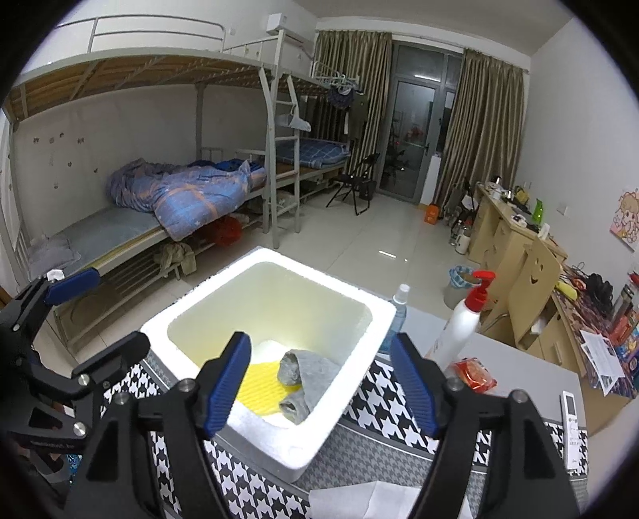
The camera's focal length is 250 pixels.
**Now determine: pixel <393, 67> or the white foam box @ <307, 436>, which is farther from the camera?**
pixel <393, 67>

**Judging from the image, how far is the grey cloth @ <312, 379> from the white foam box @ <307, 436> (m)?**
about 0.12 m

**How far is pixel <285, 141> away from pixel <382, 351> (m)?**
about 3.37 m

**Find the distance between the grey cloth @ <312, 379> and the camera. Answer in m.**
about 0.25 m

